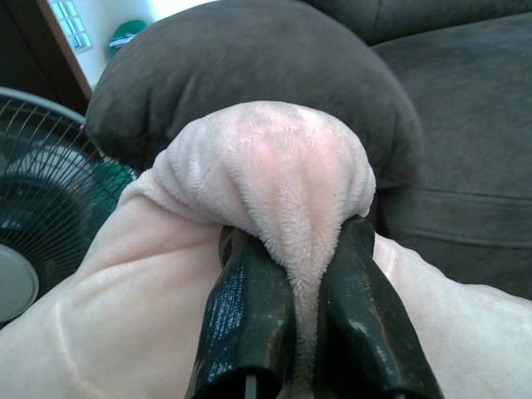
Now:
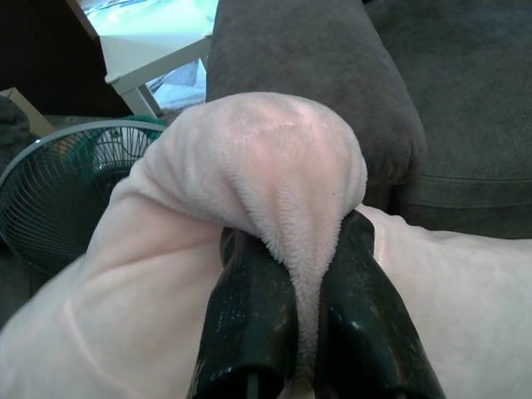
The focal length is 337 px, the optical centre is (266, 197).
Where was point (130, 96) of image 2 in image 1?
hidden
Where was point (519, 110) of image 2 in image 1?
out of view
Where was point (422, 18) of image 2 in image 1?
[413, 48]
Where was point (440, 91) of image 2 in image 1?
[439, 95]
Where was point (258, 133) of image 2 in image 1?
moved
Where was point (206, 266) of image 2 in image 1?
moved
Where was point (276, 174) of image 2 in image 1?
moved
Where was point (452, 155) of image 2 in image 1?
[464, 161]
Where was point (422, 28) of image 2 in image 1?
[413, 54]
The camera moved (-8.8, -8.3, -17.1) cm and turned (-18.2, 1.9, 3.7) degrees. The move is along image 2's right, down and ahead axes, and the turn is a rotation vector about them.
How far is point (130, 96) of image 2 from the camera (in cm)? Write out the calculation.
Same point in image 1: hidden, so can't triangulate
Depth ≈ 98.3 cm
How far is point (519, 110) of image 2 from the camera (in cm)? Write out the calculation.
Same point in image 1: out of view, so can't triangulate
Depth ≈ 45.6 cm
